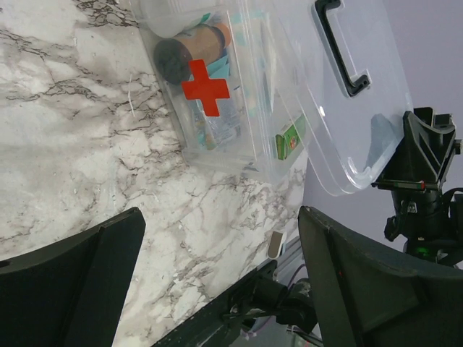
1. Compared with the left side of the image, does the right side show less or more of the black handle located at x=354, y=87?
More.
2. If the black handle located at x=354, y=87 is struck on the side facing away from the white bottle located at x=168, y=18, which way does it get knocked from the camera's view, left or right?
Left.
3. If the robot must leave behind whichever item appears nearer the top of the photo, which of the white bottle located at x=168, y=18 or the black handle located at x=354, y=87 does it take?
The black handle.
